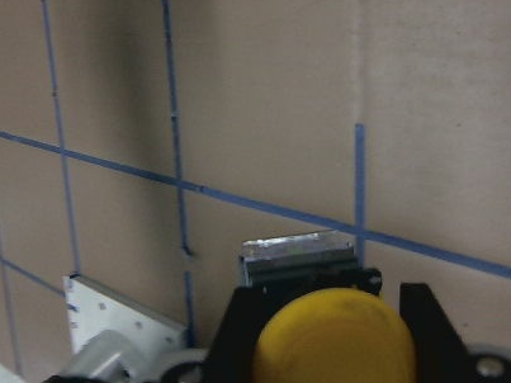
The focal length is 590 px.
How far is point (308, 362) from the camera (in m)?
0.130
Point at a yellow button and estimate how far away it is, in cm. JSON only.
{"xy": [335, 351], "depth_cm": 13.1}
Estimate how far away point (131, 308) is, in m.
0.781
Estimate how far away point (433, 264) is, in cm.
49.9
